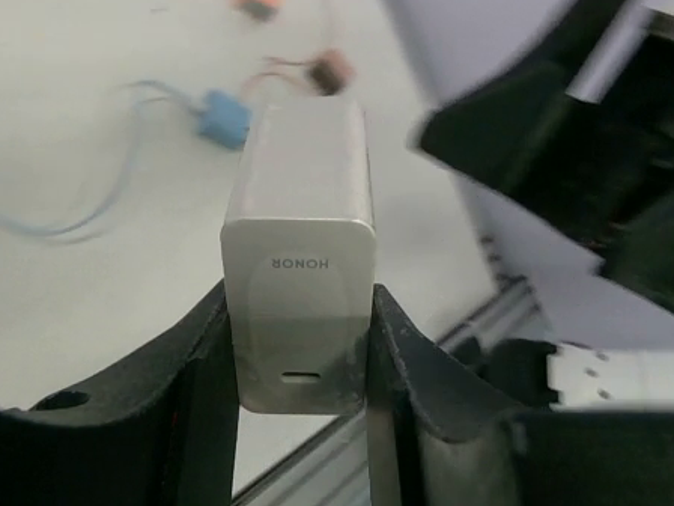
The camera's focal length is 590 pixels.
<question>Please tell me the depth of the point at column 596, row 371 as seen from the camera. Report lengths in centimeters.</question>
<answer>55.0 centimeters</answer>
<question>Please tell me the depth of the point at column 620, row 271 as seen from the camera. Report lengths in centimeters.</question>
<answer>15.3 centimeters</answer>
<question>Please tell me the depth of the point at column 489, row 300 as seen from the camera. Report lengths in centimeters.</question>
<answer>83.2 centimeters</answer>
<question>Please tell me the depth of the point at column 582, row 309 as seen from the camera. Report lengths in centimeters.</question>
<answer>86.2 centimeters</answer>
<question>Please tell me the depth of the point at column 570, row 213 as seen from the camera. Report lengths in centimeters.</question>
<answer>23.2 centimeters</answer>
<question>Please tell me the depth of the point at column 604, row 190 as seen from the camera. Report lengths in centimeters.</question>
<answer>22.6 centimeters</answer>
